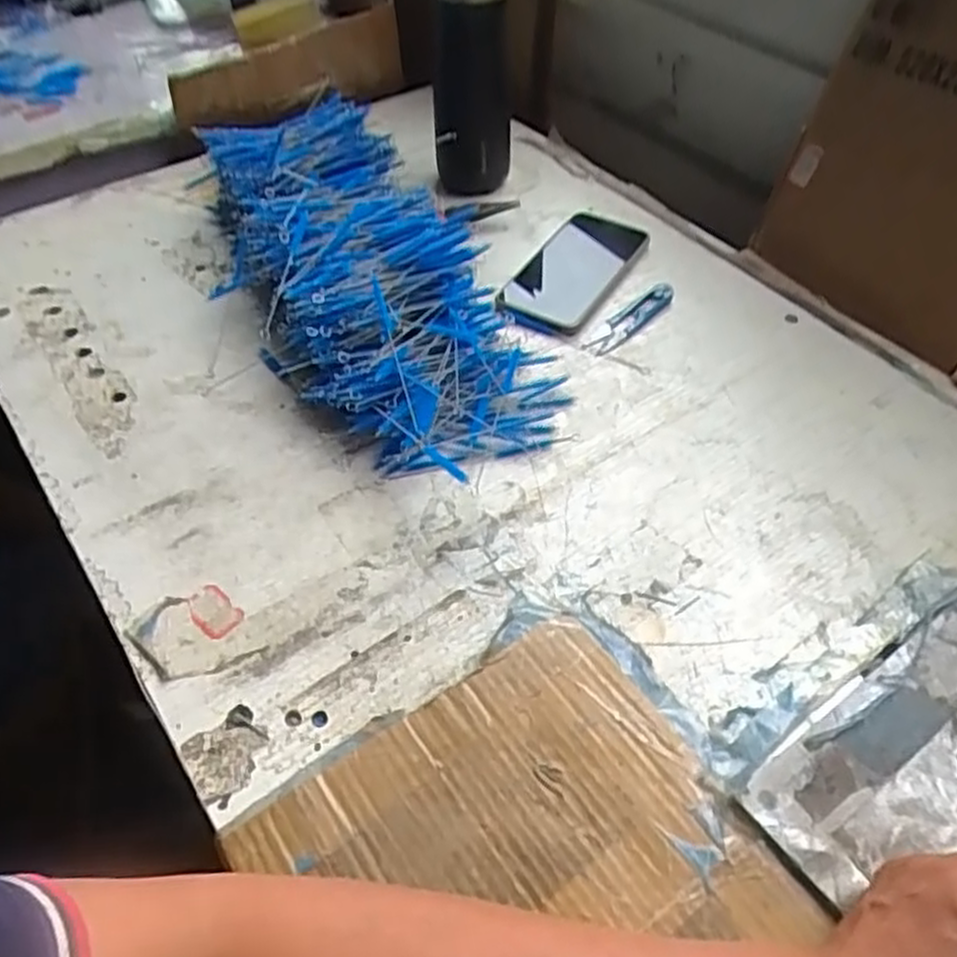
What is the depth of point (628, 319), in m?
0.643
